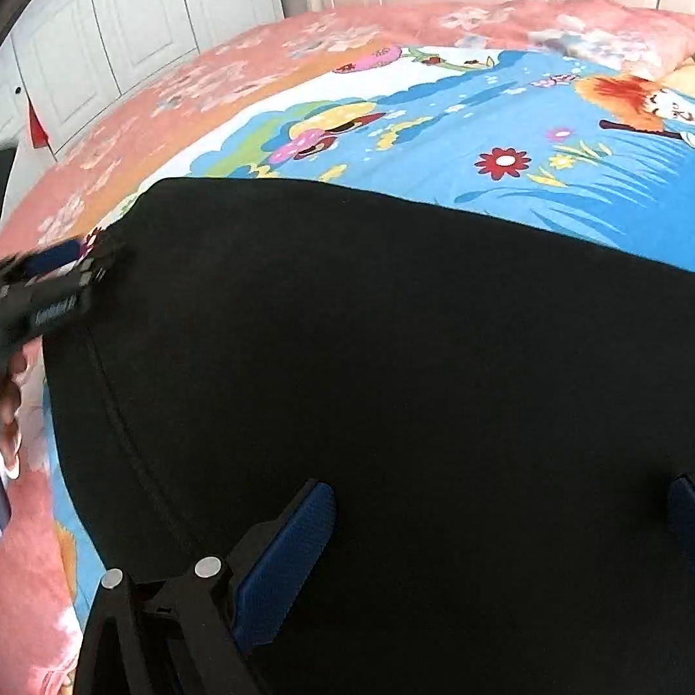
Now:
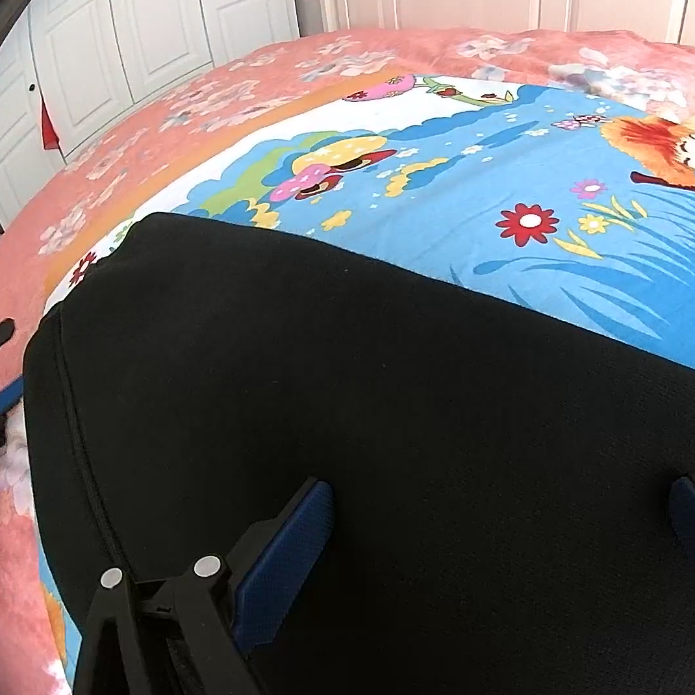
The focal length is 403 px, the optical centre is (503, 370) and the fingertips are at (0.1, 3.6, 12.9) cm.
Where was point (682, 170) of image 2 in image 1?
[650, 118]
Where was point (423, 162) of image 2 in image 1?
[410, 121]
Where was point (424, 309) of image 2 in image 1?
[416, 225]
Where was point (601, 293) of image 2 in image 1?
[565, 212]
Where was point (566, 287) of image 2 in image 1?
[534, 208]
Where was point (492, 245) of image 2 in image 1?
[471, 180]
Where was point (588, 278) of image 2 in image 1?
[555, 202]
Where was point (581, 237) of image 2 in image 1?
[550, 171]
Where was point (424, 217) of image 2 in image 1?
[411, 163]
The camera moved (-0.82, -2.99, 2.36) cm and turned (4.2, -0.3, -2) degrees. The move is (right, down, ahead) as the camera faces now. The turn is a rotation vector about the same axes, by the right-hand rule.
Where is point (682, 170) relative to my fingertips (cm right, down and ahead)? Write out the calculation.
Match in image 1: (650, 118)
Lens distortion: large, but it mostly cancels out here
Without the rotation = (650, 118) rotated by (-4.2, 0.3, 2) degrees = (654, 162)
Parallax in x = 654 - 682 = -28 px
Pixels from centre = 654 - 503 = 151 px
Depth = (focal length × move right - pixels from centre × move ahead) / parallax = (403 × (-0.82) - 151 × 2.36) / (-28) = (-330.46 - 356.36) / (-28) = -686.82 / (-28) = 24.5 cm
Right of the camera ≈ 13.0 cm
Down from the camera ≈ -14.5 cm
Offset = (right, down, depth) - fingertips = (13.0, -14.5, 24.5) - (0.1, 3.6, 12.9) = (12.9, -18.1, 11.6) cm
Would the fingertips close on that exact spot? no
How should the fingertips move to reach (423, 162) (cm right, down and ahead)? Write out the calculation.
Match in image 1: (410, 121)
Lens distortion: too large to triangulate
Depth ≈ 26.9 cm
Right of the camera ≈ -6.1 cm
Down from the camera ≈ -15.6 cm
Offset = (right, down, depth) - fingertips = (-6.1, -15.6, 26.9) - (0.1, 3.6, 12.9) = (-6.2, -19.2, 14.0) cm
Would the fingertips close on that exact spot? no
